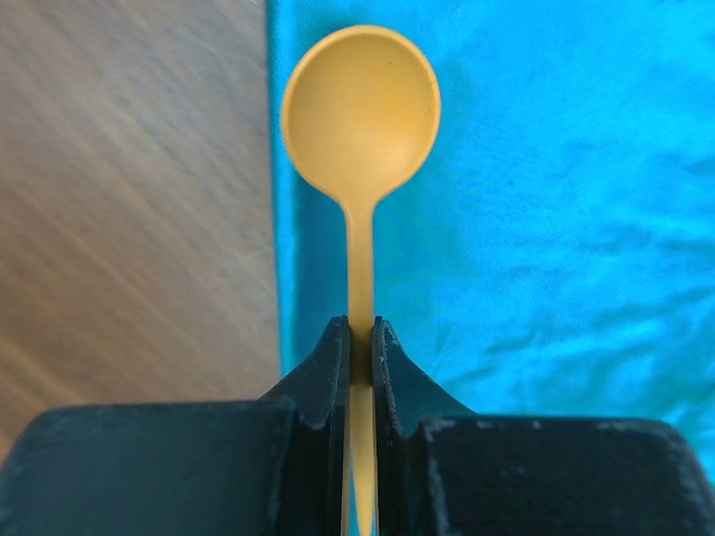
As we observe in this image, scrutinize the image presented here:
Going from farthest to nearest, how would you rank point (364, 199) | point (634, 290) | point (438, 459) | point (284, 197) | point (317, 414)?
point (634, 290), point (284, 197), point (364, 199), point (317, 414), point (438, 459)

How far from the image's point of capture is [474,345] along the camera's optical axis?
17.8 centimetres

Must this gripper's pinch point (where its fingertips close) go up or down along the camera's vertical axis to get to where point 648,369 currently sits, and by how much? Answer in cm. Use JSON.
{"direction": "down", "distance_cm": 2.2}

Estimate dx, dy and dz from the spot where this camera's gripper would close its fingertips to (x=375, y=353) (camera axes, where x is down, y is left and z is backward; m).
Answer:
(0.002, -0.004, 0.039)

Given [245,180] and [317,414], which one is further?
[245,180]

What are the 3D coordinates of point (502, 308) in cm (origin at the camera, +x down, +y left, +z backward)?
(1.3, -5.4, -17.4)

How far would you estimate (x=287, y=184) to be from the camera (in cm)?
15.0

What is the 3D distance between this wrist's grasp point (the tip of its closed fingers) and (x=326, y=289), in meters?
0.025

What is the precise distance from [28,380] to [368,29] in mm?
189

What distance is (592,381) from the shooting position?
18.5 cm

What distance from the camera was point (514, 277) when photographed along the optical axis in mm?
170

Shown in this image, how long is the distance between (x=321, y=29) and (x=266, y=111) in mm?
32

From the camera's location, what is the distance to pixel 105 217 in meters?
0.159

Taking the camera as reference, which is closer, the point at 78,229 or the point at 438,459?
the point at 438,459

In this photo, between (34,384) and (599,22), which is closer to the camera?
(599,22)

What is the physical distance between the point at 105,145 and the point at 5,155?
3.6cm

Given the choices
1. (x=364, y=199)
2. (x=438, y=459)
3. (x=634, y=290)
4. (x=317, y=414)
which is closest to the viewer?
(x=438, y=459)

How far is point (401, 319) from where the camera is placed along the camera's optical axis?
0.173m

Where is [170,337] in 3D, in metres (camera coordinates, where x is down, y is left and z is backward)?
(0.025, 0.078, -0.175)

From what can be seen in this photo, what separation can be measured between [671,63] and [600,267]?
74 mm

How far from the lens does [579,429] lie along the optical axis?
0.033 meters

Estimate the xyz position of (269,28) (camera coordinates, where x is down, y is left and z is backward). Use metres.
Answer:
(-0.079, 0.031, -0.139)

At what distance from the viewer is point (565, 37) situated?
14.4 cm

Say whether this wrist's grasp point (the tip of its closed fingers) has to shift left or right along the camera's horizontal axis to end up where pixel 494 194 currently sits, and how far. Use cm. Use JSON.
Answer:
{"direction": "right", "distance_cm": 4.8}

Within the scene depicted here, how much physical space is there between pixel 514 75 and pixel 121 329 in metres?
0.174

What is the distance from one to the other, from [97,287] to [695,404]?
254 mm

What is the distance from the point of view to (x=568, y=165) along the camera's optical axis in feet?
0.514
